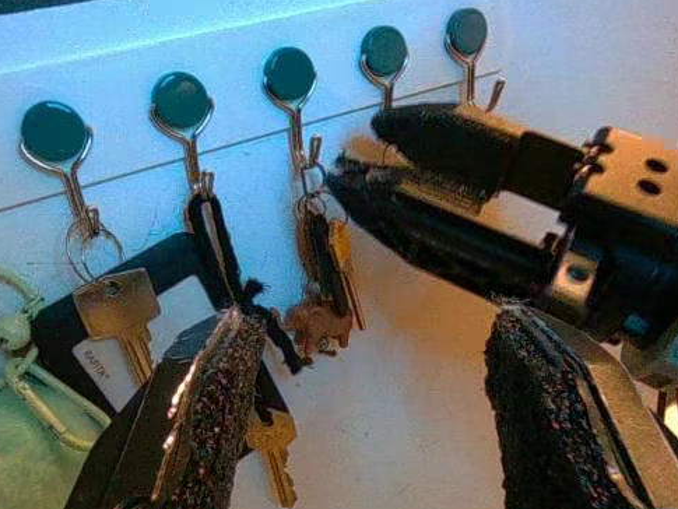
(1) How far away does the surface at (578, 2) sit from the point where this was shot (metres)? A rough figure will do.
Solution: About 0.28 metres.
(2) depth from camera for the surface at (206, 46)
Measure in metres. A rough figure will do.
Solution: About 0.19 metres.
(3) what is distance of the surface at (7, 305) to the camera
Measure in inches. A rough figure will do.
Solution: About 7 inches.
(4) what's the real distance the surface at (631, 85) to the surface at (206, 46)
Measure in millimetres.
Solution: About 237 millimetres.
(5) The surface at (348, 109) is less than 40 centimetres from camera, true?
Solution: Yes.
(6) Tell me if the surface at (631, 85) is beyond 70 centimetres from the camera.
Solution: No.
